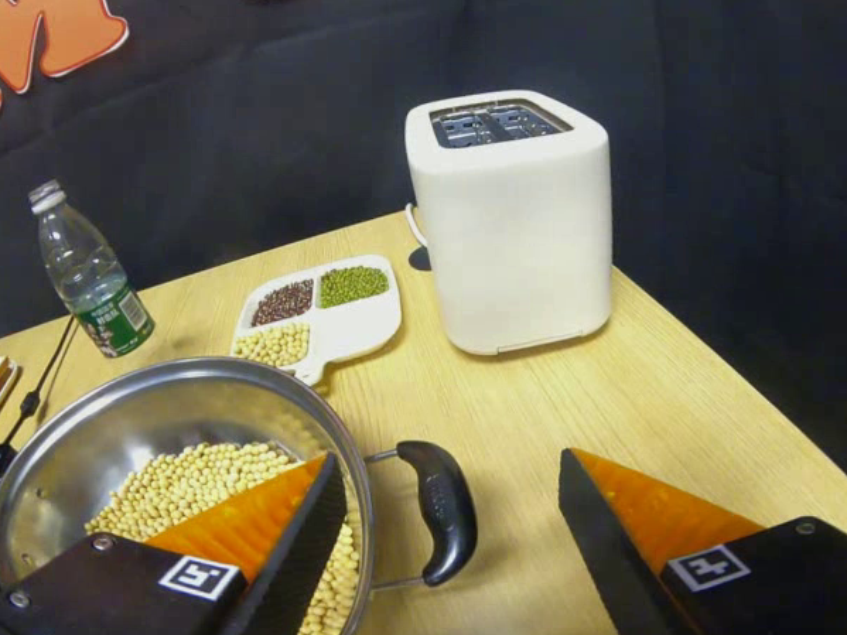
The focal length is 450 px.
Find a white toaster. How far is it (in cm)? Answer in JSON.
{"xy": [505, 150], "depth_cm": 23.6}
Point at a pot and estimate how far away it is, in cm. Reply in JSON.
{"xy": [191, 400], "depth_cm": 26.3}
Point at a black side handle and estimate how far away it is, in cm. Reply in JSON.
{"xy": [448, 514], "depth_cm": 14.6}
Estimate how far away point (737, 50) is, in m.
0.458
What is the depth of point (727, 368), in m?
0.247
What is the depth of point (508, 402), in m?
0.272
